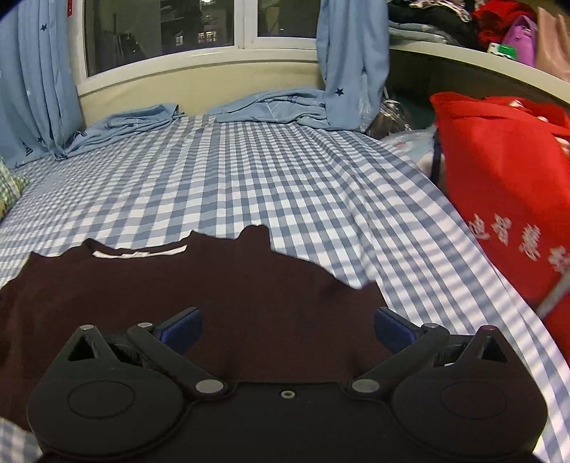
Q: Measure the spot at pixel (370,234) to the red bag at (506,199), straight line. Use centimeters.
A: 23.4 centimeters
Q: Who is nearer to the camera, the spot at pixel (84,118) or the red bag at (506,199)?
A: the red bag at (506,199)
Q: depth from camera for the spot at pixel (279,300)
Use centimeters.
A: 31.0 centimeters
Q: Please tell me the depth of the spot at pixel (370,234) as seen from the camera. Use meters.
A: 0.402 meters
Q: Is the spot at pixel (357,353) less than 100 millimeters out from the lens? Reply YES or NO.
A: NO
